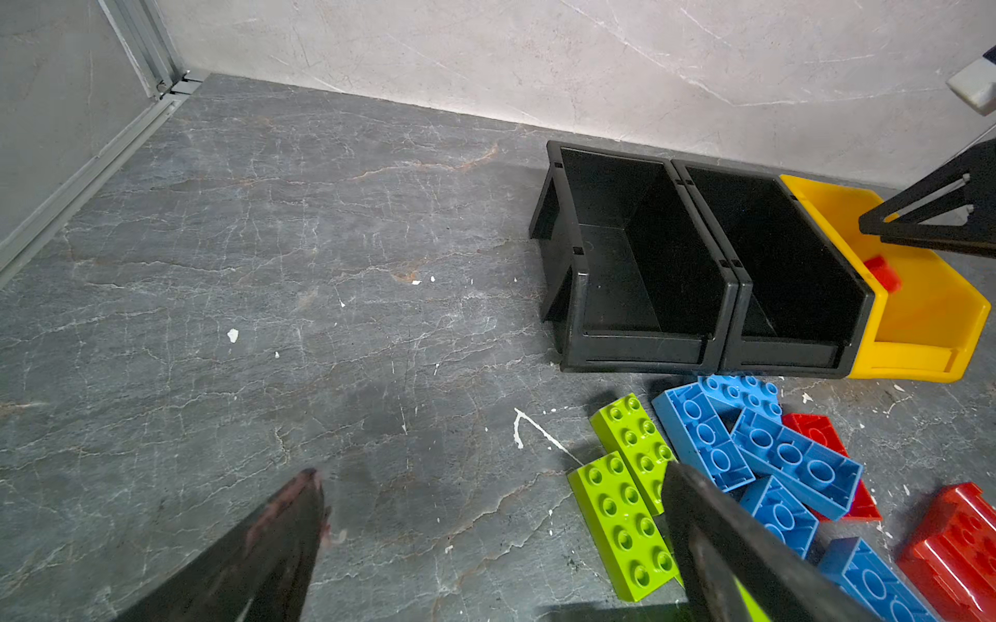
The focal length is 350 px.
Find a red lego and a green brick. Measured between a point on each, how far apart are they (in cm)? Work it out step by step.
Red lego: at (814, 426), depth ~ 26.9 cm
Green brick: at (638, 560), depth ~ 19.0 cm
Gap across the image ~ 17.3 cm
Depth gap = 26.9 - 19.0 = 7.9 cm
Straight-line distance = sqrt(gap across the image**2 + depth gap**2) = sqrt(17.3**2 + 7.9**2) = 19.0 cm
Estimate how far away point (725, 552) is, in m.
0.065
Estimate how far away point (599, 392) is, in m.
0.267
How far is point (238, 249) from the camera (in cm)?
28.2
